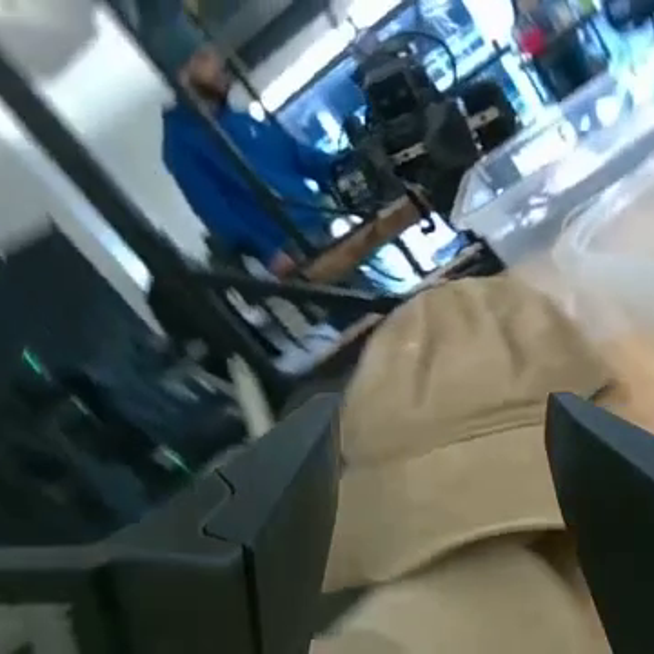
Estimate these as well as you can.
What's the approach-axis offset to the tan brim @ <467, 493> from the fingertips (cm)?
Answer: ~16.0 centimeters
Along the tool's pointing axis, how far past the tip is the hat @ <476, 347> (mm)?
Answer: ~258 millimeters
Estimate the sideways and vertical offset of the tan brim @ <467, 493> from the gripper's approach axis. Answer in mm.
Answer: 24 millimeters to the right, 132 millimeters down
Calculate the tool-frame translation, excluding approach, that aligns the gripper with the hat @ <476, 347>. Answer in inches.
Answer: 1.5 inches to the right, 3.6 inches down
